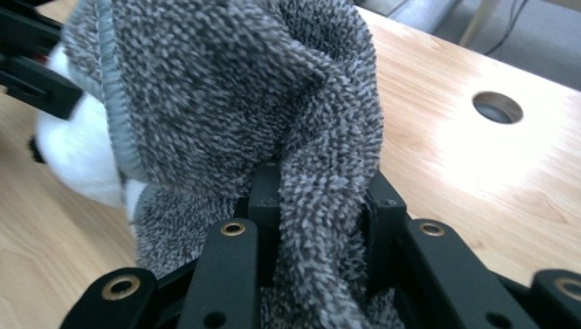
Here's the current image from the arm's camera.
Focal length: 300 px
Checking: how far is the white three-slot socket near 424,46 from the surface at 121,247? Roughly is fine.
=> I can't spot any white three-slot socket.
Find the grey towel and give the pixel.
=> 321,204
